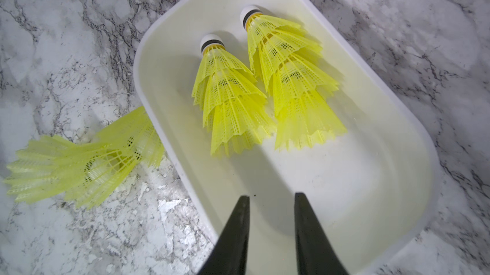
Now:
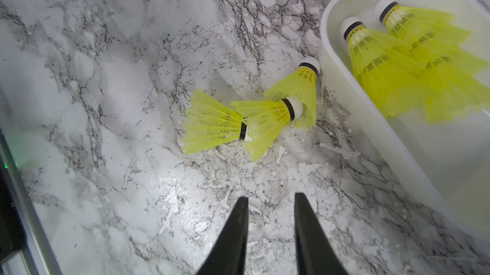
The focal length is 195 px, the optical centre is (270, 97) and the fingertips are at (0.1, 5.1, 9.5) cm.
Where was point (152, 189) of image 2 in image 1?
[29, 231]
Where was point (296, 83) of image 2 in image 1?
[136, 120]
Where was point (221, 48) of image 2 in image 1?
[96, 83]
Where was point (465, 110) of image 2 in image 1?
[301, 140]
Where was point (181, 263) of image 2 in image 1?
out of view
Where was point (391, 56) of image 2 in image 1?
[228, 79]
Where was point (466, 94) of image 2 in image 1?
[303, 121]
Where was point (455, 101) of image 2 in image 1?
[293, 129]
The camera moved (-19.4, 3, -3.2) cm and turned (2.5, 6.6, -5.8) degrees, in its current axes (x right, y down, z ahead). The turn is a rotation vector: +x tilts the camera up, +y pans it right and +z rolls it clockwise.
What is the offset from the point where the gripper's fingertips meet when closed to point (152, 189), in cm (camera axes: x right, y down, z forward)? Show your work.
Same point in image 1: (29, 231)
Lens distortion: small
Without the rotation = (29, 231) rotated by (-2.5, -6.6, 5.8) degrees = (-65, 238)
Parallax in x = -65 - 152 = -217 px
Pixels from centre = -65 - 270 = -335 px
Depth = (focal length * move right - pixels from centre * move ahead) / parallax = (195 * (-19.4) - (-335) * (-3.2)) / (-217) = (-3783 - 1072) / (-217) = -4855 / (-217) = 22.4 cm
Right of the camera: about -13.5 cm
Down from the camera: about 9.9 cm
From the fingertips = (right, down, depth) - fingertips = (-13.5, 9.9, 22.4) - (0.1, 5.1, 9.5) = (-13.6, 4.8, 12.9) cm
Would the fingertips close on that exact spot? no
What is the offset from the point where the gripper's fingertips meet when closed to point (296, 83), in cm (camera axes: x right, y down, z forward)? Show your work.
Same point in image 1: (136, 120)
Lens distortion: small
Without the rotation = (136, 120) rotated by (-2.5, -6.6, 5.8) degrees = (97, 115)
Parallax in x = 97 - 296 = -199 px
Pixels from centre = 97 - 270 = -173 px
Depth = (focal length * move right - pixels from centre * move ahead) / parallax = (195 * (-19.4) - (-173) * (-3.2)) / (-199) = (-3783 - 553.6) / (-199) = -4336.6 / (-199) = 21.8 cm
Right of the camera = (x - centre x) * depth / focal length = (296 - 270) * 21.8 / 195 = 2.9 cm
Down from the camera = (y - centre y) * depth / focal length = (83 - 97) * 21.8 / 195 = -1.6 cm
From the fingertips = (right, down, depth) - fingertips = (2.9, -1.6, 21.8) - (0.1, 5.1, 9.5) = (2.8, -6.7, 12.3) cm
Would the fingertips close on that exact spot? no
